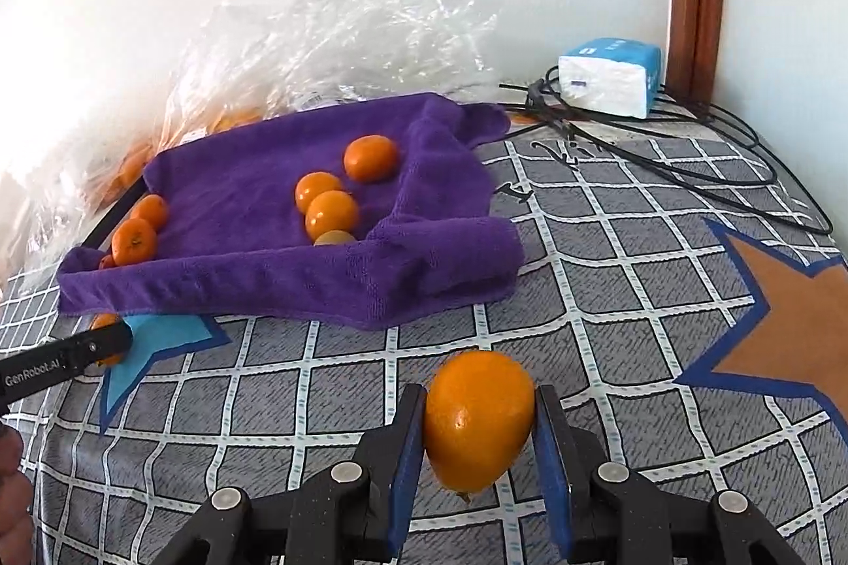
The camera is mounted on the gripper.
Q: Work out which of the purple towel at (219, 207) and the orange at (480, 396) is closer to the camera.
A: The orange sits closer.
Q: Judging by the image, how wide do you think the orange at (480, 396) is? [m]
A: 0.029 meters, roughly.
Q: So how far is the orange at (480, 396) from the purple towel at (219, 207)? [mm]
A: The distance is about 302 millimeters.
